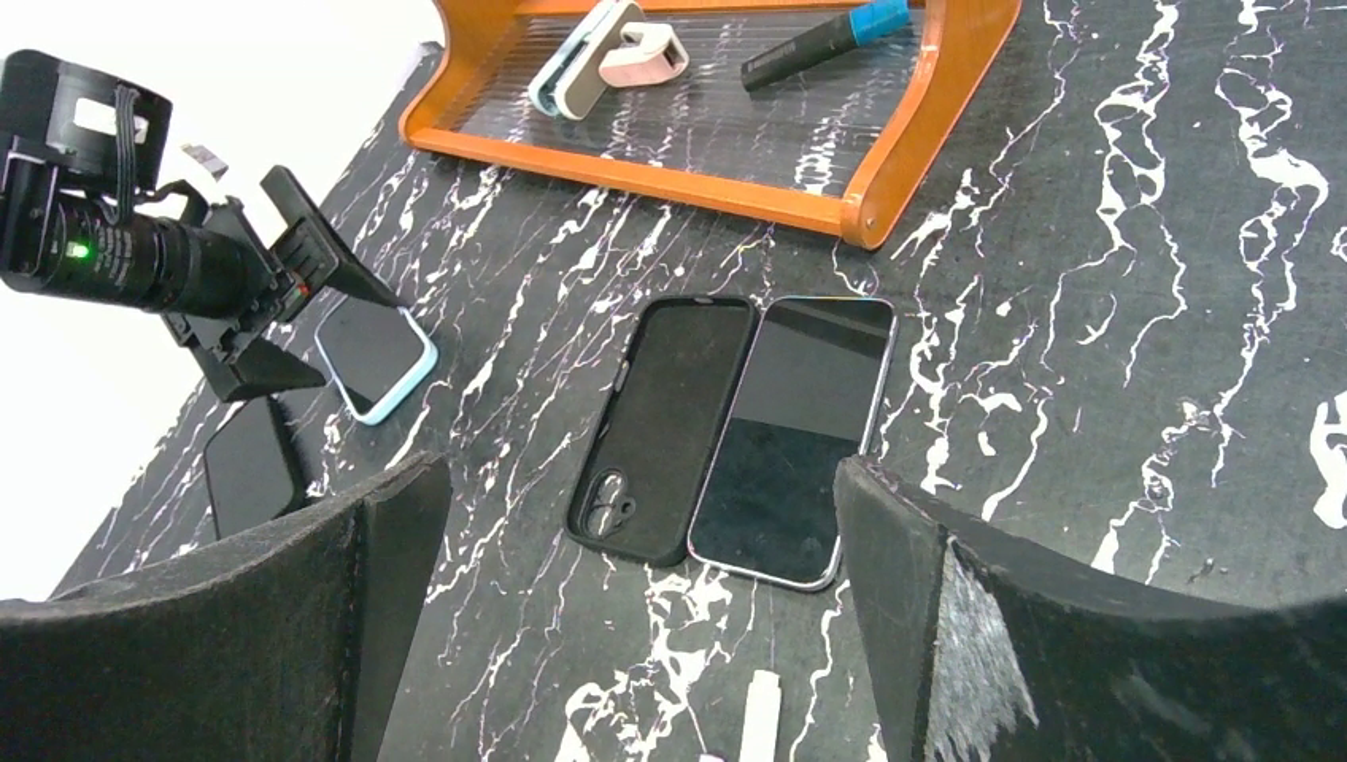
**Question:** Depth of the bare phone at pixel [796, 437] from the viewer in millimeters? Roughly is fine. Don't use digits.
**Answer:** three hundred twenty-eight millimetres

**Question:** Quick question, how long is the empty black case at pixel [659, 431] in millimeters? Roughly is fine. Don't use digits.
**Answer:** one hundred fifty-five millimetres

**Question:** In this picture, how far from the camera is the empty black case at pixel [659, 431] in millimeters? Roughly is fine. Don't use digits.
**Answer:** three hundred seventy millimetres

